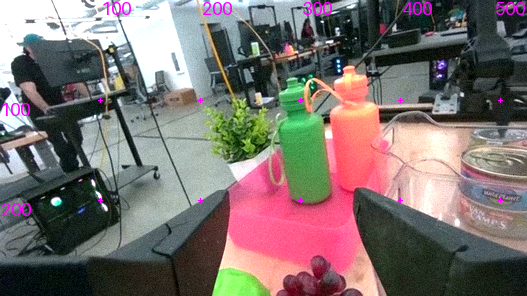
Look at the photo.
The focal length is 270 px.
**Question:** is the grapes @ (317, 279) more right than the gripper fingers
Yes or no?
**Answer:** yes

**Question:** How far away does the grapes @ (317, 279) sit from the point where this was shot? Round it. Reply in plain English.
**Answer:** That's 25 cm.

